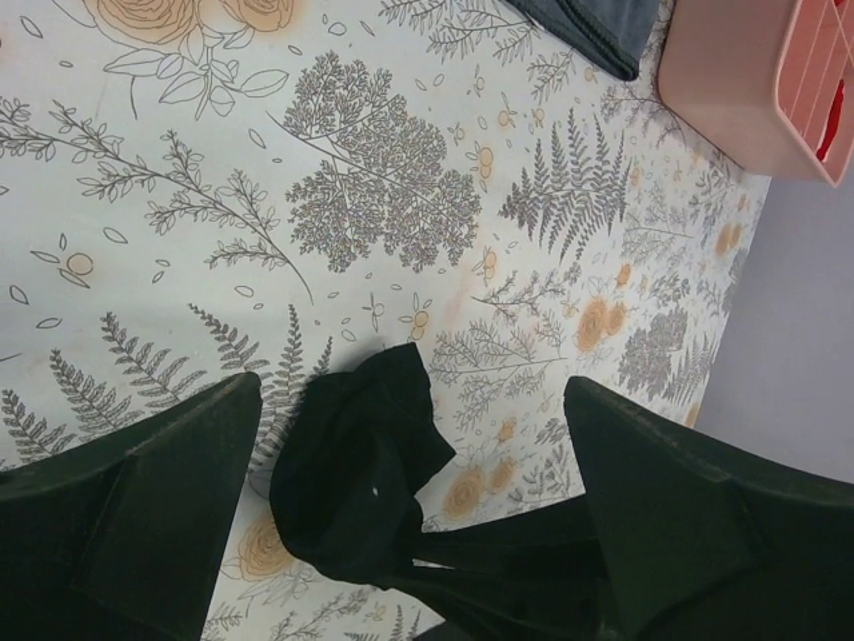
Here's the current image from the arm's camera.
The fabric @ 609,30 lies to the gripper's right.
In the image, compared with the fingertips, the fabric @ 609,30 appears higher.
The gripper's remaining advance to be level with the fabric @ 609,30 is 256 mm.
